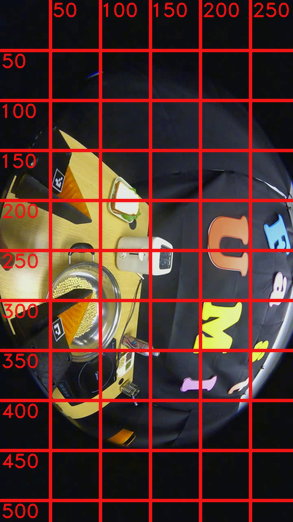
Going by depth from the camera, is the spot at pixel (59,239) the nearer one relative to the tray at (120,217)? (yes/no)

yes

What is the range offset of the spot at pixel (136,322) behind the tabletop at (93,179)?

30.8 cm

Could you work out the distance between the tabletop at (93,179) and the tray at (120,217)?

16.9 cm

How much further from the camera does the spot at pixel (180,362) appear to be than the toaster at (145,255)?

22.7 cm

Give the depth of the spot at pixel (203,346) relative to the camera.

56.0 cm

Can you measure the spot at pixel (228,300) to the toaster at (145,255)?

55.6 cm

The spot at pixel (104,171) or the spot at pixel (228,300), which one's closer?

the spot at pixel (104,171)

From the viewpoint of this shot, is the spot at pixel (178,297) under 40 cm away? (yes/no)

no

